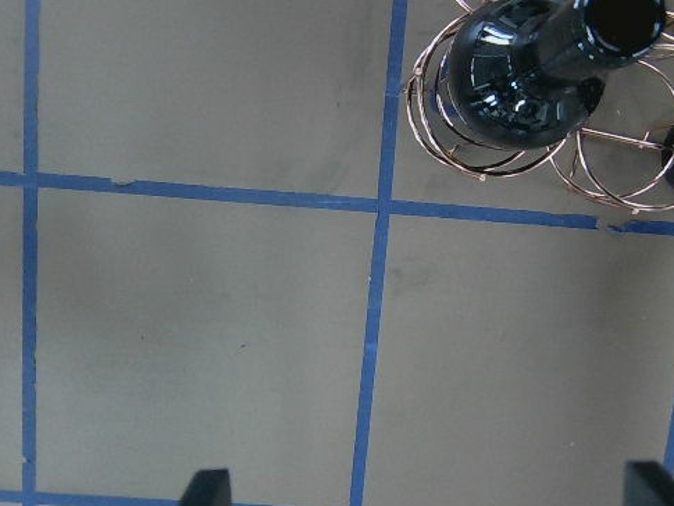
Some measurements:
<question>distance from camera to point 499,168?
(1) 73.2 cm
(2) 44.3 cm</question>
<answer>(2)</answer>
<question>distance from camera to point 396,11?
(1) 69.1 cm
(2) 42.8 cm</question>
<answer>(2)</answer>
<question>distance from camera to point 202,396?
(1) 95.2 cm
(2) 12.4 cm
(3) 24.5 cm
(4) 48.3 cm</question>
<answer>(4)</answer>
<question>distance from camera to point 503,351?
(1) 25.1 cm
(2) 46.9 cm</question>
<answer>(2)</answer>
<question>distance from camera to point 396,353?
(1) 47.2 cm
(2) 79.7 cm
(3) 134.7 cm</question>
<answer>(1)</answer>
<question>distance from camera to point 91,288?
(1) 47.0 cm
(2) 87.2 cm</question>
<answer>(1)</answer>
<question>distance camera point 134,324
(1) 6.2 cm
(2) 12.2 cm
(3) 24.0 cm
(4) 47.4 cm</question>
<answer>(4)</answer>
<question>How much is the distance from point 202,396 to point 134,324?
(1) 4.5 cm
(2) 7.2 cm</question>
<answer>(2)</answer>
